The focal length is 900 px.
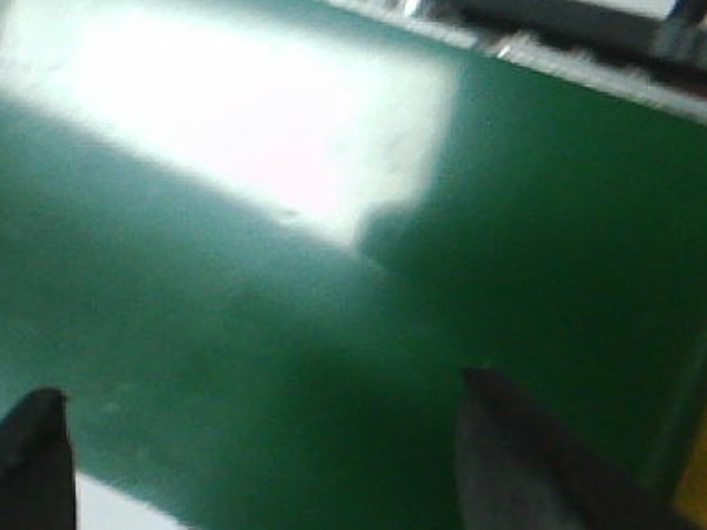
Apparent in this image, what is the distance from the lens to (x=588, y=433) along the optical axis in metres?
0.233

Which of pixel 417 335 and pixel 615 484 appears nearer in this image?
pixel 615 484

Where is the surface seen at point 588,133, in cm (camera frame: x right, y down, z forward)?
(5.7, -3.3, 22.9)

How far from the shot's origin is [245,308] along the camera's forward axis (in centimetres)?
23.9

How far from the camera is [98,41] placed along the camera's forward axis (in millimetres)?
239

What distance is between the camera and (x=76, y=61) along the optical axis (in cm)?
24.0

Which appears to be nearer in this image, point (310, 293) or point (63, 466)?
point (63, 466)

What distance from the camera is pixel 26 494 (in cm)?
9.2

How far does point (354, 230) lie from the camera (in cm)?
23.6

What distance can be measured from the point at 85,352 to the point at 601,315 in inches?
5.26

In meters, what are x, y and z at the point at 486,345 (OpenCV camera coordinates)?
(0.033, 0.020, 0.234)

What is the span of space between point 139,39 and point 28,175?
0.049 meters

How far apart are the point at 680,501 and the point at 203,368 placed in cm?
15.7

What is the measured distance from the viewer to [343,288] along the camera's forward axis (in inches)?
9.32

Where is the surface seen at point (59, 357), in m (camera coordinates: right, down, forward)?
(-0.080, 0.026, 0.244)

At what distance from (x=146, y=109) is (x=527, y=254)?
106mm

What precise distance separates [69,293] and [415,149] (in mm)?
101

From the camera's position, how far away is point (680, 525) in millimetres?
84

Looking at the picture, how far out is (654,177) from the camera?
22.8 centimetres

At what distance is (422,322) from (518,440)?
13.8cm
